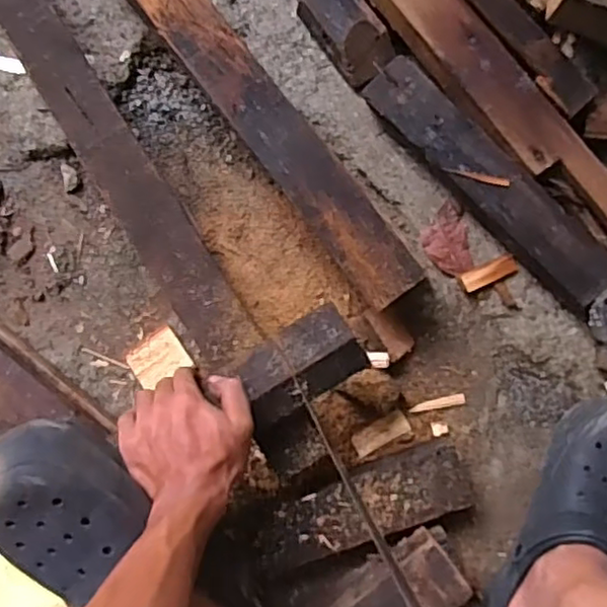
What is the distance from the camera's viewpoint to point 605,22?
2.092ft

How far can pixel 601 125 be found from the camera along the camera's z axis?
27.52 inches

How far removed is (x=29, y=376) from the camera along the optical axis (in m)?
0.635

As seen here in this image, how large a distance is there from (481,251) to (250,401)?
0.314 metres

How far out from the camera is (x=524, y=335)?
0.723 m

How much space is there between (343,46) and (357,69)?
0.029 metres

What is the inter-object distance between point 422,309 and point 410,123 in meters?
0.195

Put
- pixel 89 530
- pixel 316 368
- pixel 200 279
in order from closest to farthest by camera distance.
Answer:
1. pixel 89 530
2. pixel 316 368
3. pixel 200 279

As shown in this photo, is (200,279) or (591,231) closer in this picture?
(200,279)

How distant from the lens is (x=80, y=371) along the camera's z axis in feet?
2.400

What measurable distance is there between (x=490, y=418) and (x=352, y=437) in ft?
0.485

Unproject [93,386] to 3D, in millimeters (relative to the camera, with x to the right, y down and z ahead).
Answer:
(-232, 91, 729)

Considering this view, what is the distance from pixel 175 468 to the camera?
1.742 feet

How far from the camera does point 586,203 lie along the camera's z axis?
2.286ft

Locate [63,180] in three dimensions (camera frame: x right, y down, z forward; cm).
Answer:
(-27.8, -14.2, 75.1)

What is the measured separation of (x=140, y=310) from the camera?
745 millimetres

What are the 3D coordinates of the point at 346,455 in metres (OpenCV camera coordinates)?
(0.043, 0.157, 0.710)

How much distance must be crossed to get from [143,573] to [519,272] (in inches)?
19.16

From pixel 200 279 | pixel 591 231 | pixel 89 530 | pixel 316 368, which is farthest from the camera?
pixel 591 231

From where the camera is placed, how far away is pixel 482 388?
72.5cm

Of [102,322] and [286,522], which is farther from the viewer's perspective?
[102,322]
